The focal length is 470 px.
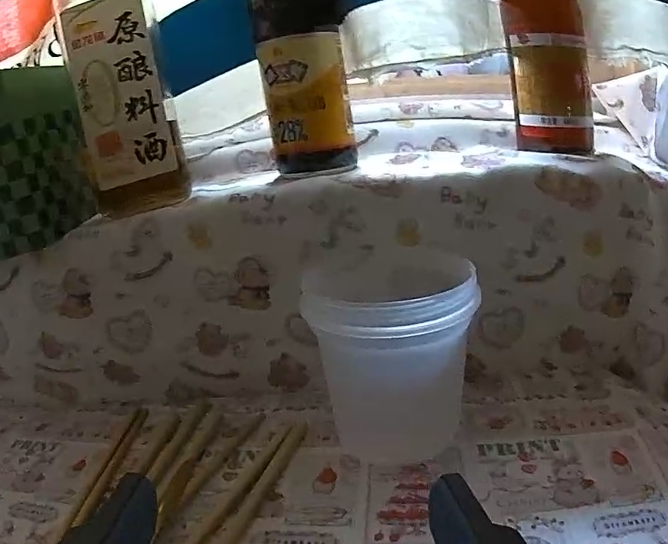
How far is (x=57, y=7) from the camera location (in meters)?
0.254

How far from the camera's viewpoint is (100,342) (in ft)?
1.047

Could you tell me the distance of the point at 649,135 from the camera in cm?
32.5

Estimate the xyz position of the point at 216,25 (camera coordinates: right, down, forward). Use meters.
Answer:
(-0.082, -0.188, 0.312)

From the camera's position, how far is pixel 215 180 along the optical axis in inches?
14.79

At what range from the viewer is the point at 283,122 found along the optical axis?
31.1 centimetres

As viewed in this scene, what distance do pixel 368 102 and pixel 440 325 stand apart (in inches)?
10.43

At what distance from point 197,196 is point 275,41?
0.395ft

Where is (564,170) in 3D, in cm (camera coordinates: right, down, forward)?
(15.0, -7.1, 27.9)

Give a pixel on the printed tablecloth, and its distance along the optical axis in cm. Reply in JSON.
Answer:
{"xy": [639, 529], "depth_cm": 17.4}

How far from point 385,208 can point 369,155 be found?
95 mm

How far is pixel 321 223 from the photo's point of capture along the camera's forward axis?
0.294 m

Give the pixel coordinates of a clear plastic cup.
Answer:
(389, 360)

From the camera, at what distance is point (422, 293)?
29.8cm

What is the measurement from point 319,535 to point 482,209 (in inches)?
8.31

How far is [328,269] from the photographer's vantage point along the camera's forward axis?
0.286 metres

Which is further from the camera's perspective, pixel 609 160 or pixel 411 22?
pixel 609 160

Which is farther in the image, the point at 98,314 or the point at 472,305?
the point at 98,314

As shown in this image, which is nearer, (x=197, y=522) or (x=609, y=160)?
(x=197, y=522)
